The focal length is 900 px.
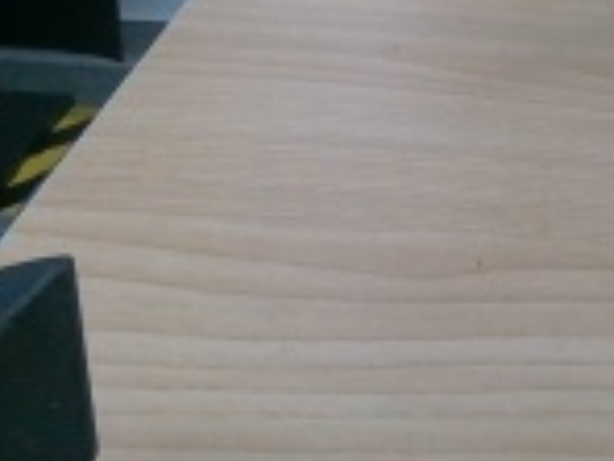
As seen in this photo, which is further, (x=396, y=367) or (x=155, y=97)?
(x=155, y=97)

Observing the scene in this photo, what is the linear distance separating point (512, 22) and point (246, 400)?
0.755ft

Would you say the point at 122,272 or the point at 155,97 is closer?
the point at 122,272

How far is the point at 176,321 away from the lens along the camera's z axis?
0.212 m

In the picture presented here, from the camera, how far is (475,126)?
11.28 inches

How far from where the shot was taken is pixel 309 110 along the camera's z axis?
0.299 m

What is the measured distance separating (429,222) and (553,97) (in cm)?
9.1

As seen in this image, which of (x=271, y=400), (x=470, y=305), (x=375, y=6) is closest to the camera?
(x=271, y=400)

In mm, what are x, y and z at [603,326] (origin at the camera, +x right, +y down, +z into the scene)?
(69, 22, 203)

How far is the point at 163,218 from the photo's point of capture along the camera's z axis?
0.248 meters

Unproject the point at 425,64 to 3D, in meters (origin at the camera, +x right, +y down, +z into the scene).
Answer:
(0.044, -0.061, 0.329)

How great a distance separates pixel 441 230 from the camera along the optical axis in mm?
238

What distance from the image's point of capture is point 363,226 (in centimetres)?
24.1

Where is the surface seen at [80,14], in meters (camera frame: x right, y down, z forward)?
(-0.339, -0.329, 1.424)

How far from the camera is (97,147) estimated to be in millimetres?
282

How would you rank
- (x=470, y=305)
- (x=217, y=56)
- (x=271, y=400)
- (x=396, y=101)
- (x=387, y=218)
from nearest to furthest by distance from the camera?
(x=271, y=400), (x=470, y=305), (x=387, y=218), (x=396, y=101), (x=217, y=56)

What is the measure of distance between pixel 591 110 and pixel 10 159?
1.319 metres

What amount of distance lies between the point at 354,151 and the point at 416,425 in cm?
11.4

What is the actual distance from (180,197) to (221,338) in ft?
0.207

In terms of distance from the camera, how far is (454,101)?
302 millimetres

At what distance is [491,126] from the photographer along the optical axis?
0.286 m

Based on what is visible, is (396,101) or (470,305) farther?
(396,101)

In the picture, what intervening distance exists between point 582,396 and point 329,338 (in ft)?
0.188
